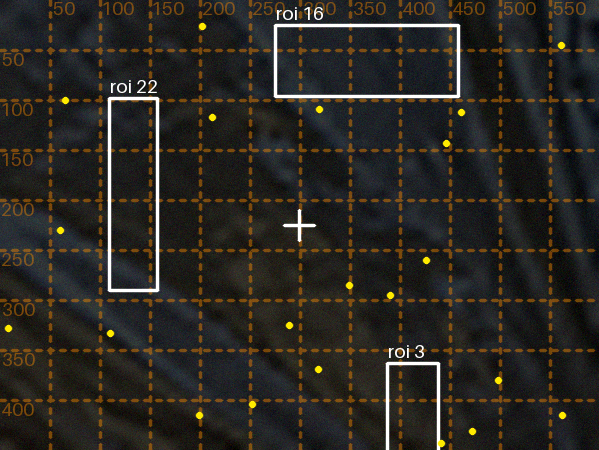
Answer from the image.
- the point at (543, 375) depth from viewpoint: 11.9 cm
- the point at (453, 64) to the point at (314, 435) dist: 5.6 cm
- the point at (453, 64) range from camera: 13.1 cm
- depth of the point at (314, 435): 12.7 cm
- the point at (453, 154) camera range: 12.9 cm
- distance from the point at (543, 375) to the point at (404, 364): 1.9 cm
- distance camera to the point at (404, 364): 12.4 cm
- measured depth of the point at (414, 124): 13.1 cm
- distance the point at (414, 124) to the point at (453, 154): 0.7 cm
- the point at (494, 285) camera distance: 12.4 cm
